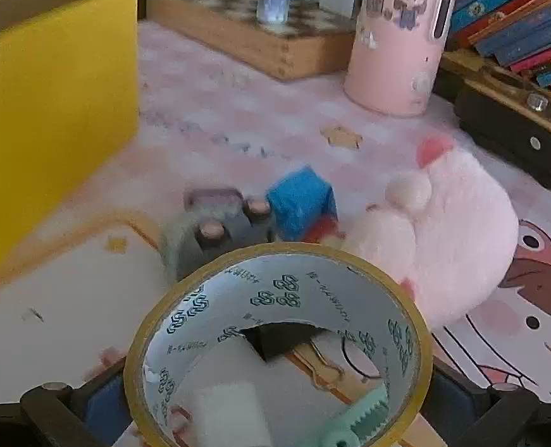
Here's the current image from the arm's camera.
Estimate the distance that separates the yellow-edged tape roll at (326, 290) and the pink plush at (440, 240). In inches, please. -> Approx. 2.7 in.
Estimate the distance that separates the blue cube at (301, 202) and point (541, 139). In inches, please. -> Approx. 9.4 in.
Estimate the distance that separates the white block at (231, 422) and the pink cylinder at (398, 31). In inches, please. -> Approx. 13.3 in.
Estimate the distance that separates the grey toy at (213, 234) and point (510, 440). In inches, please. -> Approx. 6.2 in.
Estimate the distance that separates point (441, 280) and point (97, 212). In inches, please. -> Approx. 7.7 in.
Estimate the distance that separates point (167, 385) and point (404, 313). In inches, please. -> Approx. 2.8 in.
